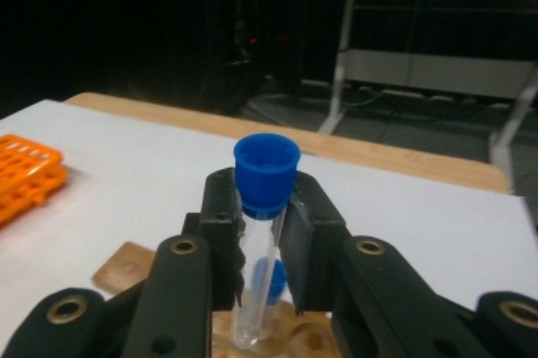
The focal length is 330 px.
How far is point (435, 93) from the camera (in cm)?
189.4
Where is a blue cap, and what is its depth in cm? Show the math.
Pixel: (267, 153)
Edges: (236, 176), (294, 176)
Apparent size = 294 - 236 = 58 px
True size ≈ 1.2 cm
Depth = focal length · true size / apparent size = 330 · 1.2 / 58 = 6.8 cm
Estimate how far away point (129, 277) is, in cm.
20.2
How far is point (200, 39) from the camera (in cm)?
152.5
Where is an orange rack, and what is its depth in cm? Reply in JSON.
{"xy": [12, 170], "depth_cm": 38.2}
